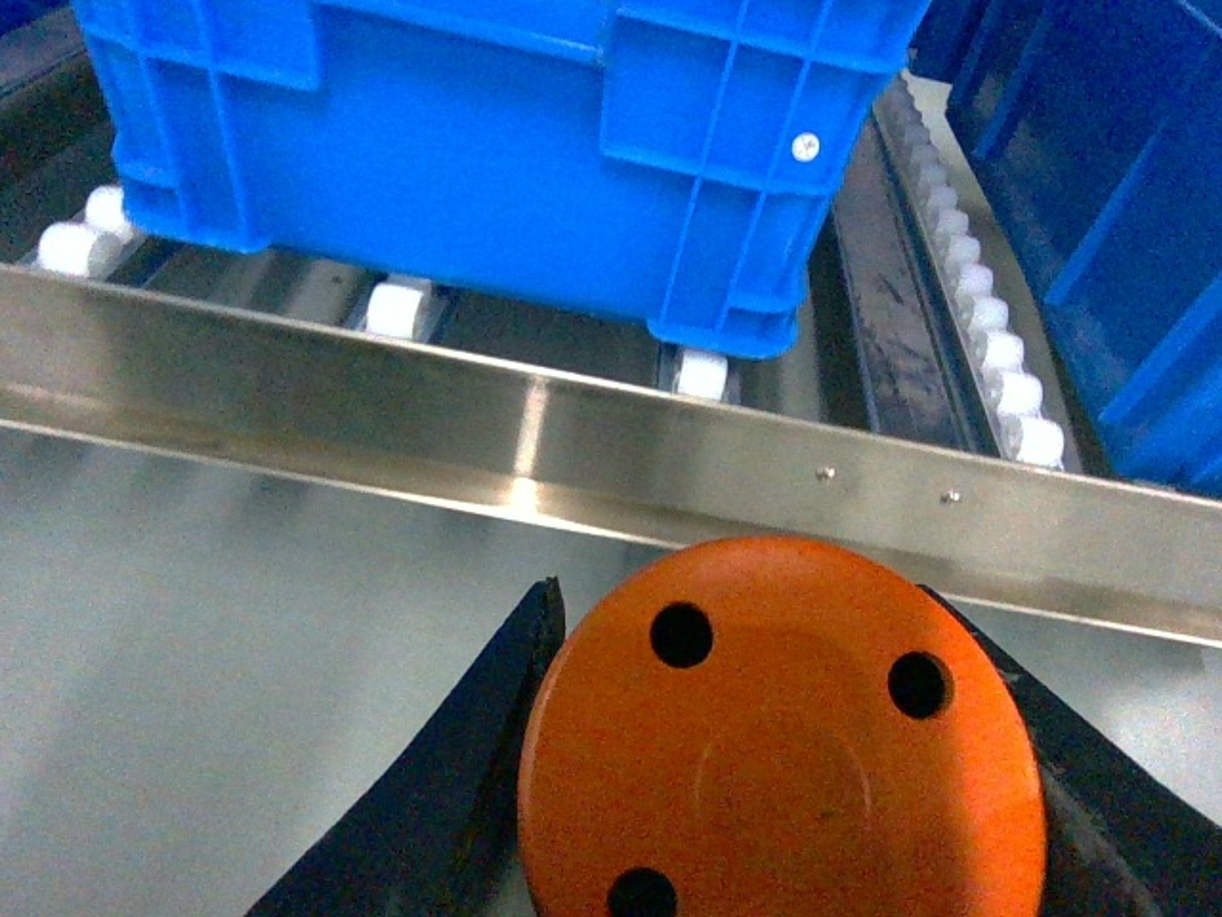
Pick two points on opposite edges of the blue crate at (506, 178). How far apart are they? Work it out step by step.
Actual size ≈ 28.8 cm
Opposite edges: (123, 178), (841, 178)
Apparent size = 841 − 123 = 718 px
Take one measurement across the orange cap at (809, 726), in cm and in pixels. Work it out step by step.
Actual size ≈ 4.4 cm
Opposite edges: (529, 726), (1024, 726)
Apparent size = 1024 − 529 = 495 px
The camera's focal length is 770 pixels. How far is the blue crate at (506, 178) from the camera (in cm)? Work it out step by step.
Depth = focal length × actual size ÷ apparent size = 770 × 28.8 ÷ 718 = 30.9 cm
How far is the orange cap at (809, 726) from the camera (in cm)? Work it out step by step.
Depth = focal length × actual size ÷ apparent size = 770 × 4.4 ÷ 495 = 6.8 cm
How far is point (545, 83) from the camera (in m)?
0.265
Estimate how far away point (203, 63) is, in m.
0.272
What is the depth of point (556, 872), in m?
0.060
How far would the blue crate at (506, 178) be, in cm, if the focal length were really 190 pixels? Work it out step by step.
Depth = focal length × actual size ÷ apparent size = 190 × 28.8 ÷ 718 = 7.6 cm
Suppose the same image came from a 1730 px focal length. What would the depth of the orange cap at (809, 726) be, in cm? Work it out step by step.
Depth = focal length × actual size ÷ apparent size = 1730 × 4.4 ÷ 495 = 15.4 cm
